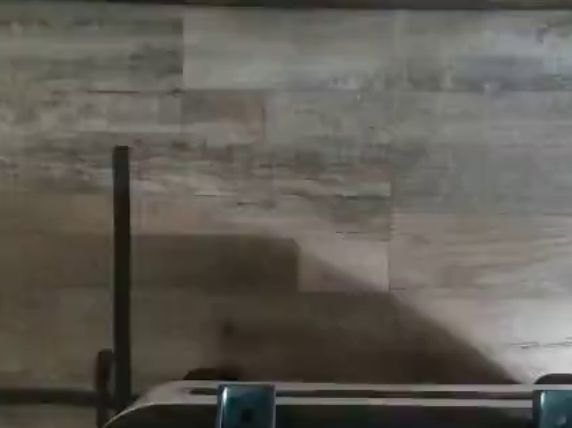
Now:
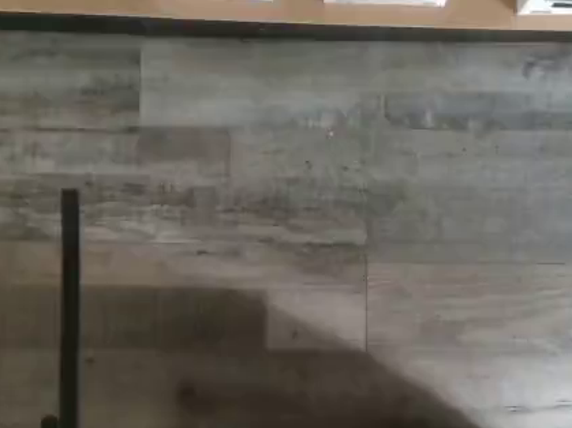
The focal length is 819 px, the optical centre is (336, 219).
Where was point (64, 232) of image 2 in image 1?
[116, 185]
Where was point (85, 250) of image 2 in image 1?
[134, 201]
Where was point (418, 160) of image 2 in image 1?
[438, 119]
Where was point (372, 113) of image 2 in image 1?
[395, 76]
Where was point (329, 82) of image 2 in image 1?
[356, 47]
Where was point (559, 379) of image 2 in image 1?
[565, 319]
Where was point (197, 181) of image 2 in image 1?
[235, 139]
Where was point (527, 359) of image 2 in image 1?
[537, 300]
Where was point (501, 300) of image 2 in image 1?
[513, 247]
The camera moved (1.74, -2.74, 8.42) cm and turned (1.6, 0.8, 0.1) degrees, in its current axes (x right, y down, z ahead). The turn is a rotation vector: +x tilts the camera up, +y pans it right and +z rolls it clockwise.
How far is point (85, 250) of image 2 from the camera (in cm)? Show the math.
Match in image 1: (134, 201)
Lens distortion: small
Without the rotation = (134, 201) rotated by (-1.6, -0.8, -0.1) degrees = (122, 224)
Shift in x = 122 − 85 = 37 px
Pixels from centre = 122 − 336 = -214 px
Depth = (focal length × move right − pixels from centre × move ahead) / shift = (819 × 1.74 − (-214) × 8.42) / 37 = (1425.06 − (-1801.88)) / 37 = 3226.94 / 37 = 87.2 cm
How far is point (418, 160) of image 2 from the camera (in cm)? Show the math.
Match in image 1: (438, 119)
Lens distortion: small
Without the rotation = (438, 119) rotated by (-1.6, -0.8, -0.1) degrees = (426, 142)
Shift in y = 142 − 160 = -18 px
Pixels from centre = 142 − 219 = -77 px
Depth = (focal length × move down − pixels from centre × move ahead) / shift = (819 × (-2.74) − (-77) × 8.42) / (-18) = (-2244.06 − (-648.34)) / (-18) = -1595.72 / (-18) = 88.7 cm
